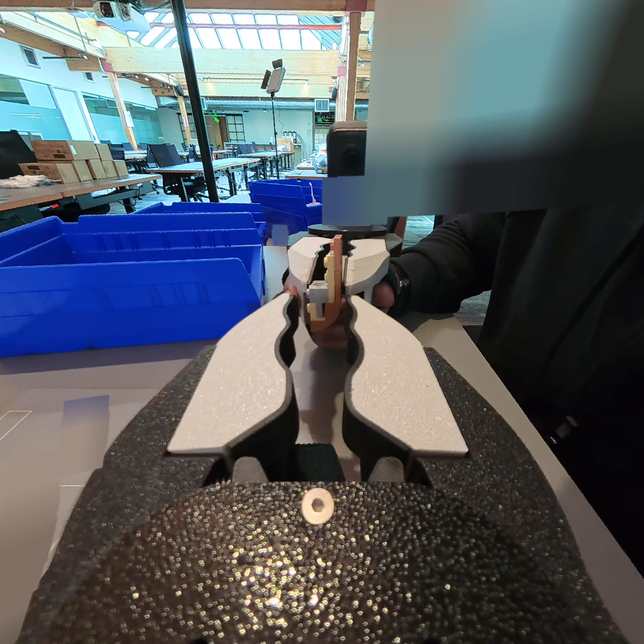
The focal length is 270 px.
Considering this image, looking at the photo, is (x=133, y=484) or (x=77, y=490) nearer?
(x=133, y=484)

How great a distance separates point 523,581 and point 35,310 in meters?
0.38

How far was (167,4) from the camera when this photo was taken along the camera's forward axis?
3866 mm

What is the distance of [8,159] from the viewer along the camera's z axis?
2.03 m

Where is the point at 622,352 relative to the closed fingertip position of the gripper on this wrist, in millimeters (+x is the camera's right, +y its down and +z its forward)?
(188, 30, 26)

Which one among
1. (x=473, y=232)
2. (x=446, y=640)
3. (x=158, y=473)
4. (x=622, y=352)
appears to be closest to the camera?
(x=446, y=640)

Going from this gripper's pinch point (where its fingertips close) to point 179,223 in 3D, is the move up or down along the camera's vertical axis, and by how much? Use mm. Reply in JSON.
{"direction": "up", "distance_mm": 142}

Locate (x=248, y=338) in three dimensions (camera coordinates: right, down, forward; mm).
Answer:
(-26, 6, 96)

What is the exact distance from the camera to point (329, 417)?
23.1cm

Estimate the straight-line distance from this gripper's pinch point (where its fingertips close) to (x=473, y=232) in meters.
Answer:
0.30

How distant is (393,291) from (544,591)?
0.735ft

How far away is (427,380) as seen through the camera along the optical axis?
3.14 inches

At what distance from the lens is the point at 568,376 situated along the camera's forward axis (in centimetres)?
20.7

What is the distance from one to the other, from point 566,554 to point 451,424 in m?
0.03

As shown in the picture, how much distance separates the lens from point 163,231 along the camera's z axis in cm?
41.9

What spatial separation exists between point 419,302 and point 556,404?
0.17 m

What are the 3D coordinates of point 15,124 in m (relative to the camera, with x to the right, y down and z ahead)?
(-5.303, -3.407, 4.671)

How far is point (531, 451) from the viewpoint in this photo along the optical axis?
20.7 cm

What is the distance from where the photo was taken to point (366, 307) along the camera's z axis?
114 millimetres

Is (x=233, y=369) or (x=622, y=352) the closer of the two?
(x=233, y=369)

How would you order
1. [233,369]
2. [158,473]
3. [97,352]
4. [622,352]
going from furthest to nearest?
[97,352] > [622,352] > [233,369] > [158,473]

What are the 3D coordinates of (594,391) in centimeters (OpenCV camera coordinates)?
(18.7, 4.8, 18.5)

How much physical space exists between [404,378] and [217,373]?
5.6 cm

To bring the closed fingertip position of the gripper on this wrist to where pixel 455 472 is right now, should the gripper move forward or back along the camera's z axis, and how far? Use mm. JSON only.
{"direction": "back", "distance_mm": 85}

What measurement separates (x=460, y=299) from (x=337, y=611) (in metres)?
0.38

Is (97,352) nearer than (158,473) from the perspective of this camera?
No

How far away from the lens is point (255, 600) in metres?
0.04
